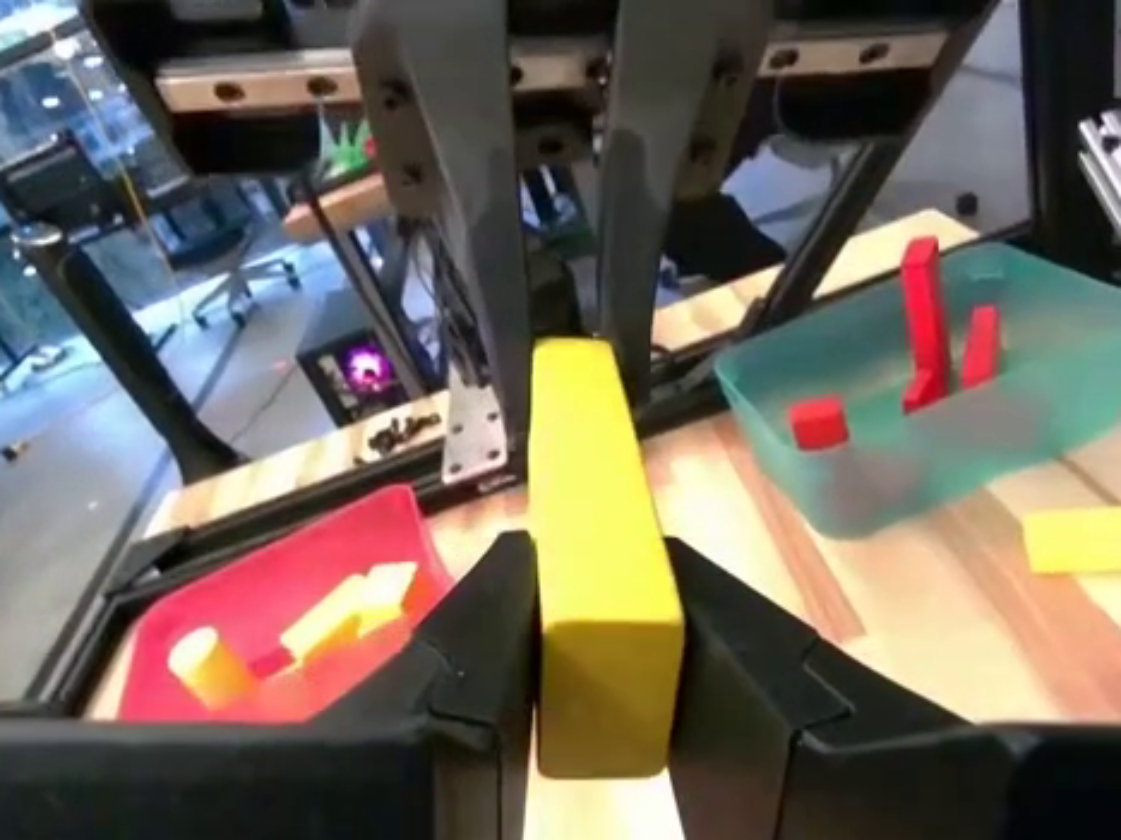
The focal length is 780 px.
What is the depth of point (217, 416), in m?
3.253
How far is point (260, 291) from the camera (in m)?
4.227
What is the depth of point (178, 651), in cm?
43.6
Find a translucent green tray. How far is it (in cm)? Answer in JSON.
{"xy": [925, 457], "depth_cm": 37.7}
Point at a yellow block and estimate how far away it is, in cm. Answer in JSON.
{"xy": [615, 632], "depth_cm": 8.1}
